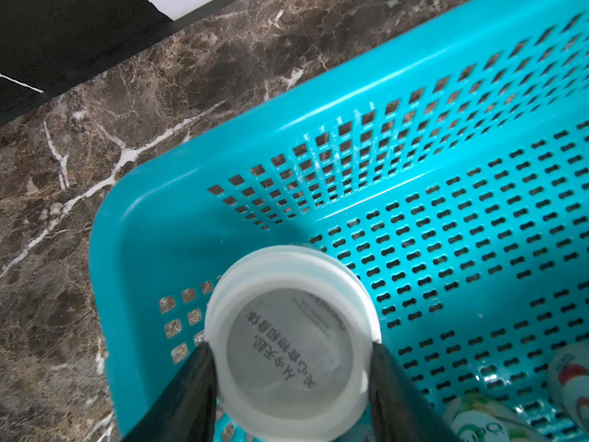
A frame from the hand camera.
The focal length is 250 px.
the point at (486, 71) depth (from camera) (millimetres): 105
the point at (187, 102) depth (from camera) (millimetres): 216
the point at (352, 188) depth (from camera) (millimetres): 168
